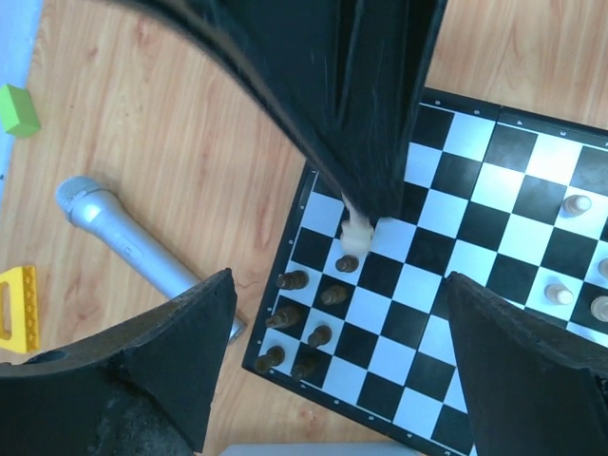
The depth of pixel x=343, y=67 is 113 millimeters.
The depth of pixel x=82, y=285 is 471 millimeters.
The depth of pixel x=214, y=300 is 127 millimeters.
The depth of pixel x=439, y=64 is 337 millimeters.
